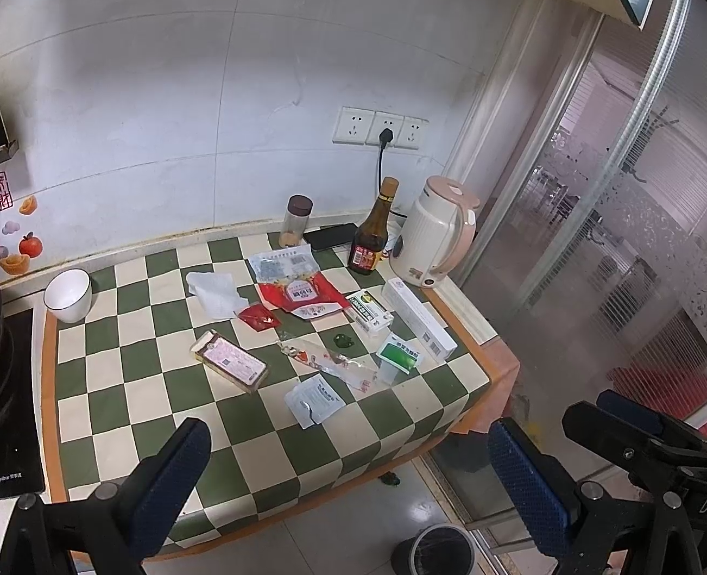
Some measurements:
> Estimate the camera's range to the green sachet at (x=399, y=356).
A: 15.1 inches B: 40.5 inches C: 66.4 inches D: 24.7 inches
D
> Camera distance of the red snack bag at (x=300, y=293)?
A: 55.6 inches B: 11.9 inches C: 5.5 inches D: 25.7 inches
D
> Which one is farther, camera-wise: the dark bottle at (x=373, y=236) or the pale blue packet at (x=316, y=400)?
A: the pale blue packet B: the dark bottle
B
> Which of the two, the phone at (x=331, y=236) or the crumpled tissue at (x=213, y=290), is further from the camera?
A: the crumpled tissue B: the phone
B
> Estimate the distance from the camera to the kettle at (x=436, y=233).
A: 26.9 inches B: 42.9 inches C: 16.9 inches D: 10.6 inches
A
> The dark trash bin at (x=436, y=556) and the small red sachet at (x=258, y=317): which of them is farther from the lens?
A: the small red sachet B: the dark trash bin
B
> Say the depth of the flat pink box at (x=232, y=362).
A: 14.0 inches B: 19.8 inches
B
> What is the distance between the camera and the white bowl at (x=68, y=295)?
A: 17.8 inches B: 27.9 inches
A
